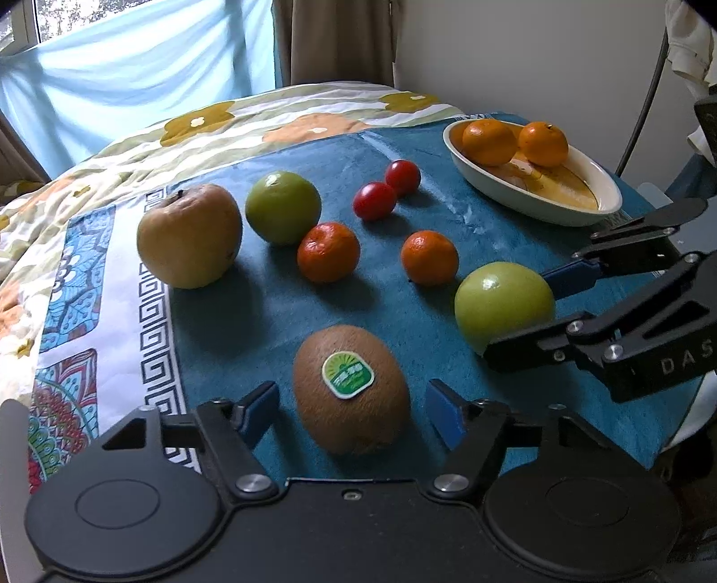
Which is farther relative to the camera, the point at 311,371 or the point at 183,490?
the point at 311,371

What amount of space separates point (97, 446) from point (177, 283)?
0.146m

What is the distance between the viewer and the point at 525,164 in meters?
0.325

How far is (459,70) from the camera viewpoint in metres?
0.966

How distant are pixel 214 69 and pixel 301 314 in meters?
1.536

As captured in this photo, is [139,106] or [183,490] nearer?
[183,490]

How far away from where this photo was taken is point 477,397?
6.43 inches

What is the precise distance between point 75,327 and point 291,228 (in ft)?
0.610

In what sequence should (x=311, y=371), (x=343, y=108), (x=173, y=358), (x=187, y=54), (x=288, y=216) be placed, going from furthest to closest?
(x=187, y=54) > (x=343, y=108) > (x=288, y=216) > (x=173, y=358) > (x=311, y=371)

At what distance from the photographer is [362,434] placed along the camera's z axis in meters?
0.126

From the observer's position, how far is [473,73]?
92.4cm

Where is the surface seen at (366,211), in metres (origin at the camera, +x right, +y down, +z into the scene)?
(0.010, -0.075, 0.243)

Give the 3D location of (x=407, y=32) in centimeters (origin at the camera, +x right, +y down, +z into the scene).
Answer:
(23.5, -120.1, 105.4)

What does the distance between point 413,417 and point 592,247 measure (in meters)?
0.140

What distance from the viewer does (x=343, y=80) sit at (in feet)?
3.928

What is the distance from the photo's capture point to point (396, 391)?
0.133 metres

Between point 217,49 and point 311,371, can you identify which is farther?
point 217,49

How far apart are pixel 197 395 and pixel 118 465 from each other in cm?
11.6

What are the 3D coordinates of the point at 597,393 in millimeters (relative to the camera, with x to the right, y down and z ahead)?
(145, 49, 156)

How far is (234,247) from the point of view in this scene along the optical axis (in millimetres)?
204

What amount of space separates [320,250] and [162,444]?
0.482 feet

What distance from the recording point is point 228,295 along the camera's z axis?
210 millimetres

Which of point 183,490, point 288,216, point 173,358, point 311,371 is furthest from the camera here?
point 288,216
